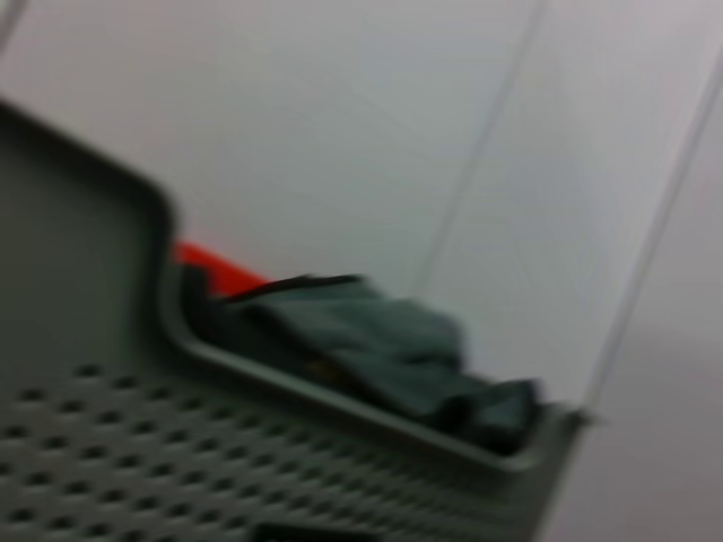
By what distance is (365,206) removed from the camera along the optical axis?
56.2 centimetres

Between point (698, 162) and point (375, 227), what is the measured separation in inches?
22.04

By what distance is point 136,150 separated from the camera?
430 millimetres

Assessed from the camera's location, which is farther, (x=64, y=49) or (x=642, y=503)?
(x=642, y=503)

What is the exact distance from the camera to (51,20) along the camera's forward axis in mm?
381

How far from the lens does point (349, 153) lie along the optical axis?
54.0cm

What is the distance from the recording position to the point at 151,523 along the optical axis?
19.3cm

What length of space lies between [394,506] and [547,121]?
540 mm

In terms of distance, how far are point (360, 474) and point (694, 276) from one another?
0.750m

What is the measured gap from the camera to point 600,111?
2.503 feet

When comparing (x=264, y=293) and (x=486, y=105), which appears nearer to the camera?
(x=264, y=293)

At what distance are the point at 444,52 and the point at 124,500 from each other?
48.9 cm

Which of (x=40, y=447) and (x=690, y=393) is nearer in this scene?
(x=40, y=447)

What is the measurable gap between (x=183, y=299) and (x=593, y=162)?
0.671 m

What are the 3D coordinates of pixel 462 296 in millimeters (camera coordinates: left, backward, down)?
(-105, -667, 21)

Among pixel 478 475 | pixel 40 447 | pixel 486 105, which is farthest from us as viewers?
pixel 486 105

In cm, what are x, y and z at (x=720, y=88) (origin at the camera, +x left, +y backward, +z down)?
(-49.0, -93.1, -25.0)

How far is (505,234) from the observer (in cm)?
69.2

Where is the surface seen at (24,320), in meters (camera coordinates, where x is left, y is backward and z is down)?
(0.077, -0.163, 0.011)

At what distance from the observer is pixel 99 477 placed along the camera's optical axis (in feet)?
0.597

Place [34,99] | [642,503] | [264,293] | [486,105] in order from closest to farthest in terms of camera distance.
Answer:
[34,99]
[264,293]
[486,105]
[642,503]

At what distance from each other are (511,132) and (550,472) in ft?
1.392

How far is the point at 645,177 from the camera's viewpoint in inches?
33.80
